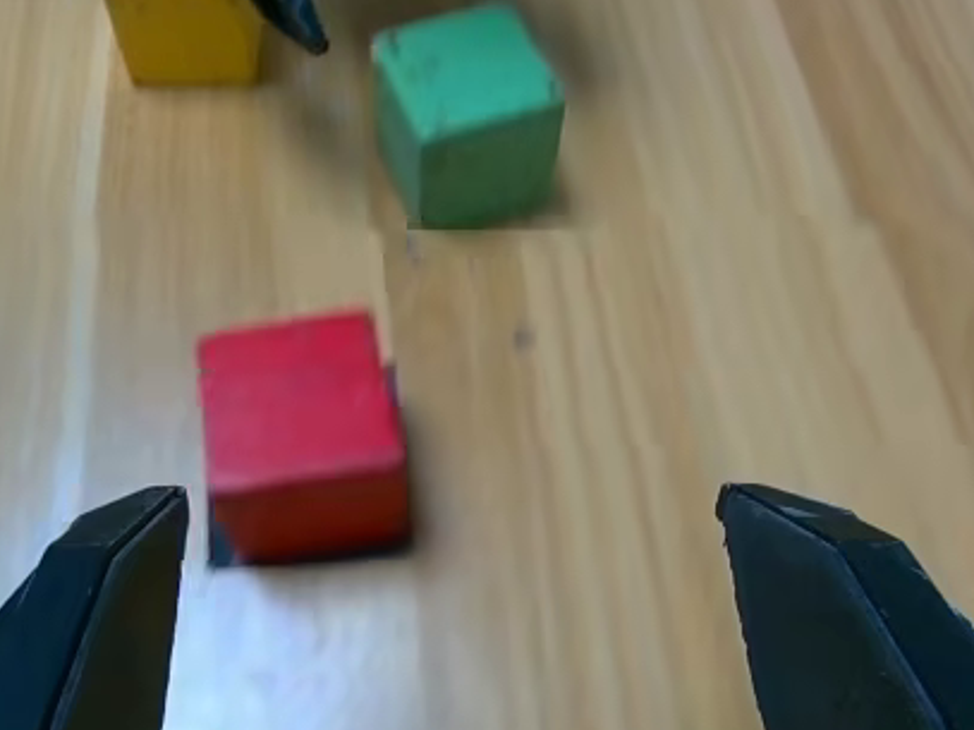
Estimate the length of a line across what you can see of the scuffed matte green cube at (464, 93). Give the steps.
Actual size ≈ 5.6 cm
Edges: (446, 15), (496, 222)
Size in the image = √((496 - 446)² + (222 - 15)²) = 213 px
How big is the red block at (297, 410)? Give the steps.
Actual size ≈ 5.5 cm
Edges: (283, 323), (321, 557)
Size in the image = √((321 - 283)² + (557 - 323)²) = 237 px
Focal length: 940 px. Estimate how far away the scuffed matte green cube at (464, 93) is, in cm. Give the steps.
Depth = focal length · actual size / size in the image = 940 · 5.6 / 213 = 24.7 cm
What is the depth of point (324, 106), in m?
0.289
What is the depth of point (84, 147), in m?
0.284
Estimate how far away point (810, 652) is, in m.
0.099
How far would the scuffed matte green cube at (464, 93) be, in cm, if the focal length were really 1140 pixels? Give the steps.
Depth = focal length · actual size / size in the image = 1140 · 5.6 / 213 = 30.0 cm
